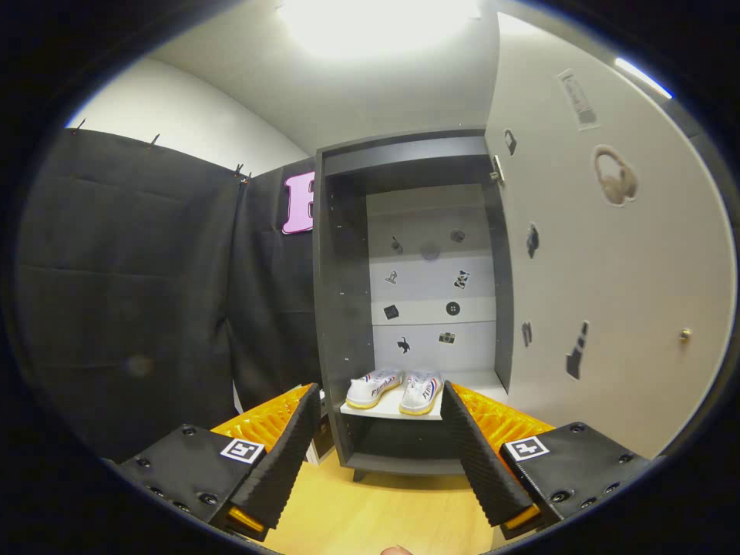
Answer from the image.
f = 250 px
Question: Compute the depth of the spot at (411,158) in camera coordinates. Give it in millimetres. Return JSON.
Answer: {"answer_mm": 445}

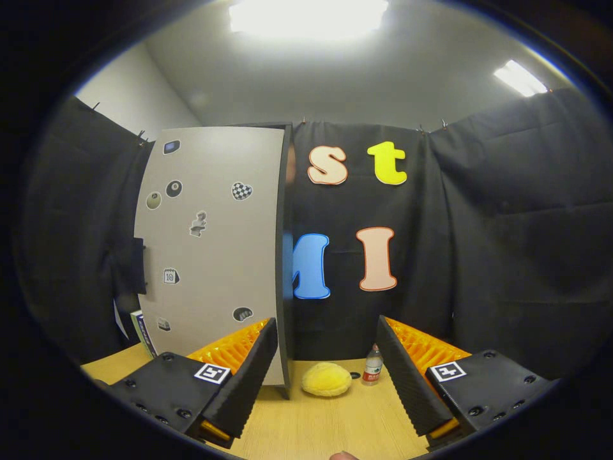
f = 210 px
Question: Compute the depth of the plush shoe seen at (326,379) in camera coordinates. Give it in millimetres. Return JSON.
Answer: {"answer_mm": 459}

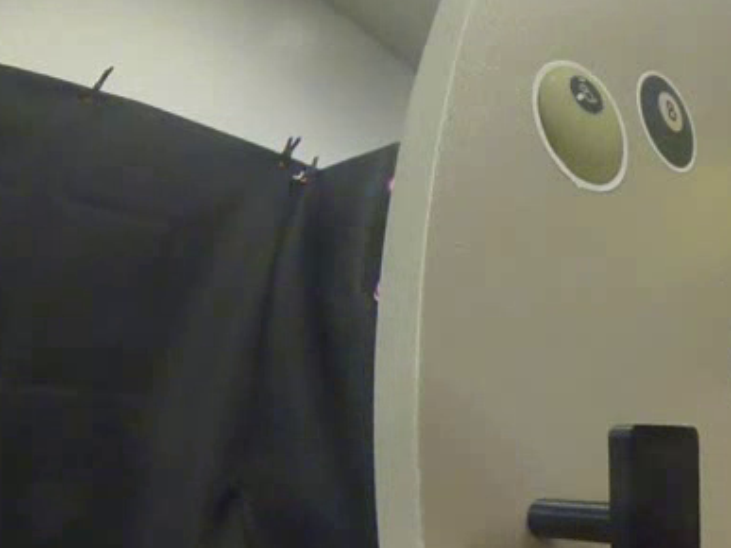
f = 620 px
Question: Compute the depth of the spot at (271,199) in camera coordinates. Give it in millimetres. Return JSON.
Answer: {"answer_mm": 1425}

